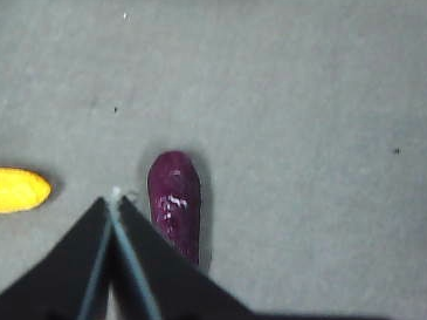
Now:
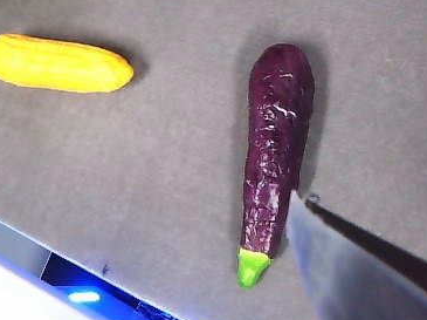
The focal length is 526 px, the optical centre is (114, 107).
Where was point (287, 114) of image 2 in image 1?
[180, 204]
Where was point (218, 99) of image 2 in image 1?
hidden
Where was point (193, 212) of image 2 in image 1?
hidden
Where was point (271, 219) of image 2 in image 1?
hidden
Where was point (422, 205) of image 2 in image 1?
[300, 270]
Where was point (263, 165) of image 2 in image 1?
hidden
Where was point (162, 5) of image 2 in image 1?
[71, 133]
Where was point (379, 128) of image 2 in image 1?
[255, 211]
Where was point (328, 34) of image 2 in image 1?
[205, 142]
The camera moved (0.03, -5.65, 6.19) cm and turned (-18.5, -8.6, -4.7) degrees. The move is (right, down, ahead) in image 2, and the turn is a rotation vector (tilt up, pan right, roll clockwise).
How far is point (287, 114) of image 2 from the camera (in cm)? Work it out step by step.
In image 1: (180, 204)
Lens distortion: small
Corrected for the turn = (180, 204) rotated by (18.5, 8.6, 4.7) degrees = (261, 41)
Shift in y = 41 - 114 = -73 px
Pixels from centre = 41 - 107 = -66 px
Depth = (focal length * move down - pixels from centre * move ahead) / shift = (526 * (-5.65) - (-66) * 6.19) / (-73) = (-2971.9 - (-408.54)) / (-73) = -2563.36 / (-73) = 35.1 cm
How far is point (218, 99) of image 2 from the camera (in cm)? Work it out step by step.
In image 1: hidden, so can't triangulate
Depth by eye ≈ 41.1 cm
